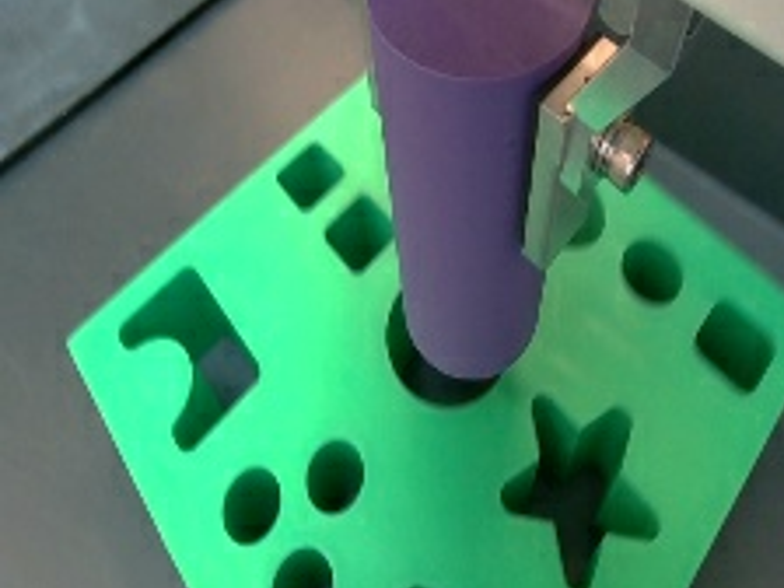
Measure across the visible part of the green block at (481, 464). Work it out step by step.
Actual size ≈ 23.9 cm
Edges: (139, 281), (691, 577)
Size in the image = sqrt((691 - 139)^2 + (577 - 281)^2) = 626 px
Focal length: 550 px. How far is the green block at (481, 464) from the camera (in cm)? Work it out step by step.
Depth = focal length * actual size / size in the image = 550 * 23.9 / 626 = 21.0 cm
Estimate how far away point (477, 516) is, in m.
0.194
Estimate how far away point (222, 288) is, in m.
0.240
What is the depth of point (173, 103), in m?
0.362
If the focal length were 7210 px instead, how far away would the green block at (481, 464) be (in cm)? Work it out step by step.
Depth = focal length * actual size / size in the image = 7210 * 23.9 / 626 = 275.3 cm
